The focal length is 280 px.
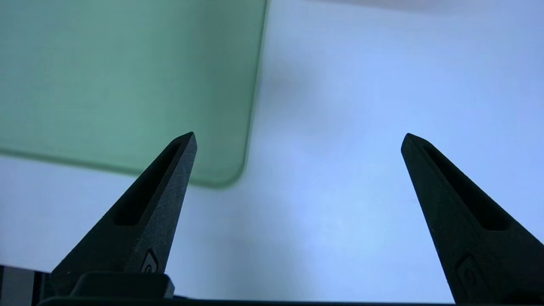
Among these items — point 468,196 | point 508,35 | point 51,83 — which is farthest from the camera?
point 51,83

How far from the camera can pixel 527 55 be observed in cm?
29.9

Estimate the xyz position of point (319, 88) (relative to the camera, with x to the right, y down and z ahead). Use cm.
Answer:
(5.2, -7.5, 31.2)

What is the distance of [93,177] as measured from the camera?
331 mm

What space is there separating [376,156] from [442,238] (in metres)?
0.235

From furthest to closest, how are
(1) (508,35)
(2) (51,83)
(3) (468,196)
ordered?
(2) (51,83) → (1) (508,35) → (3) (468,196)

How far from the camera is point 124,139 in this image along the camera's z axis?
32.4 cm

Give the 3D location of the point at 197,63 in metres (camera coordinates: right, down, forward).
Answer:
(-0.087, -0.104, 0.314)

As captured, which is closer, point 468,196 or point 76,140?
point 468,196

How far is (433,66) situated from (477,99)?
0.201ft

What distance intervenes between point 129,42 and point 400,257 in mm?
402

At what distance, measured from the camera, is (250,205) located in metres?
0.325

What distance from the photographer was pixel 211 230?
0.329 m

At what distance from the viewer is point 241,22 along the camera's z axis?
1.013 feet

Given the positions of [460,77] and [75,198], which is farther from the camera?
[75,198]

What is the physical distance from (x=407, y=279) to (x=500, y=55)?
27.2cm

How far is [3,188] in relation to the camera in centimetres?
33.8

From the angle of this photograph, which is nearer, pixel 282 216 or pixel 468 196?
pixel 468 196

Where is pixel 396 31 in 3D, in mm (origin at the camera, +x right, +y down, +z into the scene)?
(136, -137, 304)

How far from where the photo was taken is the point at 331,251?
0.324 m

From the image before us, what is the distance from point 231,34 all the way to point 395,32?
182 mm

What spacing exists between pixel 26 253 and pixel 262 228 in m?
0.300

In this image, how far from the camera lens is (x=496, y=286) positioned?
0.213 ft
